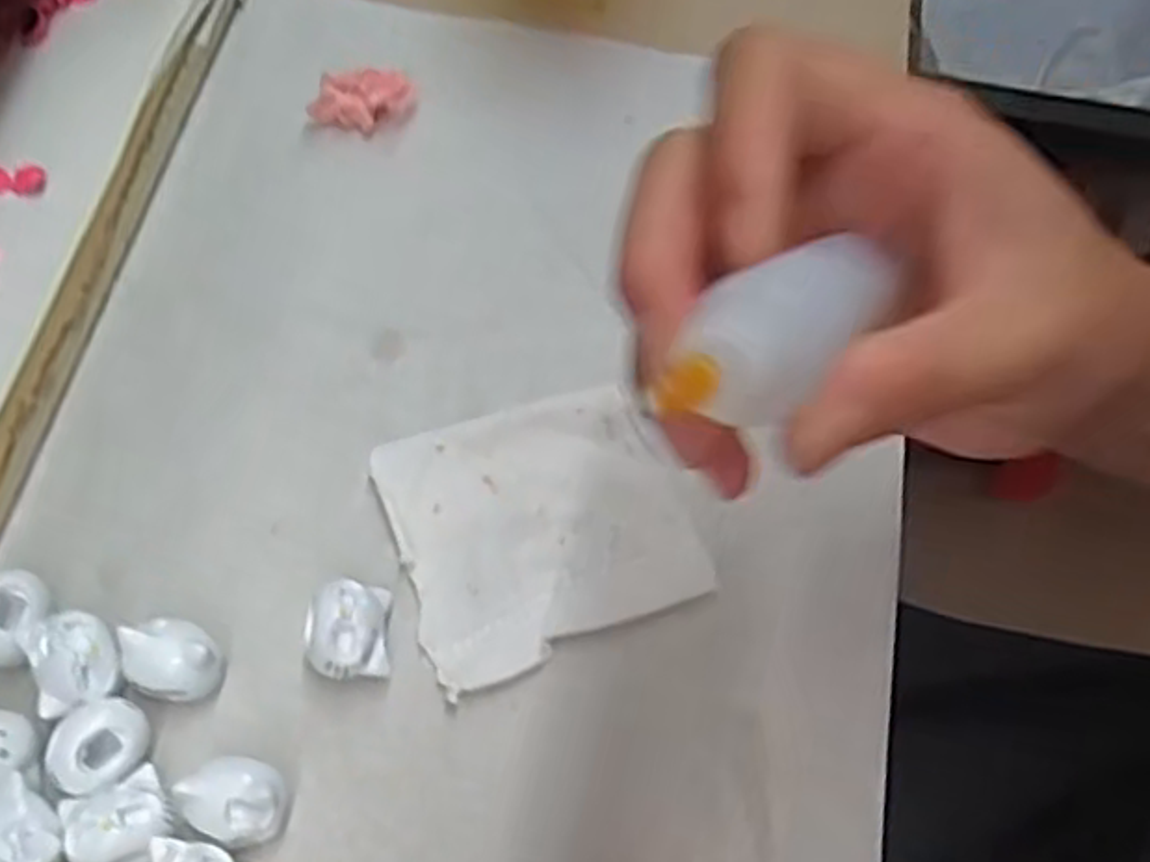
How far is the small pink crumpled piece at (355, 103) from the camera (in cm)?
37.8
